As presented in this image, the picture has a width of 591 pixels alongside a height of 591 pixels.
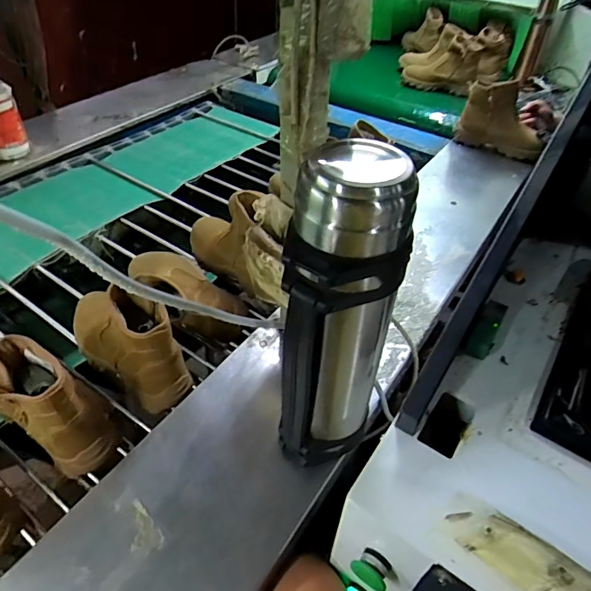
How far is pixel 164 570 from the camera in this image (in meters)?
0.499

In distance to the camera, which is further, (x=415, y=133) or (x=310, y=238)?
(x=415, y=133)

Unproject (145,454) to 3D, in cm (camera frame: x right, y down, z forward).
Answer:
(-20.2, 21.4, 59.8)

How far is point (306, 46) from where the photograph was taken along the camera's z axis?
445mm

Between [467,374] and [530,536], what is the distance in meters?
0.176

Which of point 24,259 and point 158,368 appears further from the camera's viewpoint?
point 24,259

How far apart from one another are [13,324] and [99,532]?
84.6 cm

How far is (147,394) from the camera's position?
64.4 cm

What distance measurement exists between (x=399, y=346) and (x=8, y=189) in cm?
100.5

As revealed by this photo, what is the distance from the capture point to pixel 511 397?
0.506m

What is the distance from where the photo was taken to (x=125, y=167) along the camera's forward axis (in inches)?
47.16

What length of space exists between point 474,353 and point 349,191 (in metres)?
0.299

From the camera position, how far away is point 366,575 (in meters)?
0.439

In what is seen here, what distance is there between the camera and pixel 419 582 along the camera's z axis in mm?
421

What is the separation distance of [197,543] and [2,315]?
947 mm

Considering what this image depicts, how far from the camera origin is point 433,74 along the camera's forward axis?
1590 millimetres

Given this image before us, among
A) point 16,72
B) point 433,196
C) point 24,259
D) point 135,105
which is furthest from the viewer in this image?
point 135,105

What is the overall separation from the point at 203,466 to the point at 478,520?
34.0 centimetres

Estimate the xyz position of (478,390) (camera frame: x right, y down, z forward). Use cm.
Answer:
(21.1, 10.9, 51.1)

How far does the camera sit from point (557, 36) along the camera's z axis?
1702mm

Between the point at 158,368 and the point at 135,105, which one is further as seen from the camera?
the point at 135,105

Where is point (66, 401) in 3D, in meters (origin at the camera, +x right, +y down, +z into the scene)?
(-0.271, 0.126, 0.527)

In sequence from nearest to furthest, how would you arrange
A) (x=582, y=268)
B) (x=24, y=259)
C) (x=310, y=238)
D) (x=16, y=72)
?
(x=310, y=238) → (x=582, y=268) → (x=24, y=259) → (x=16, y=72)
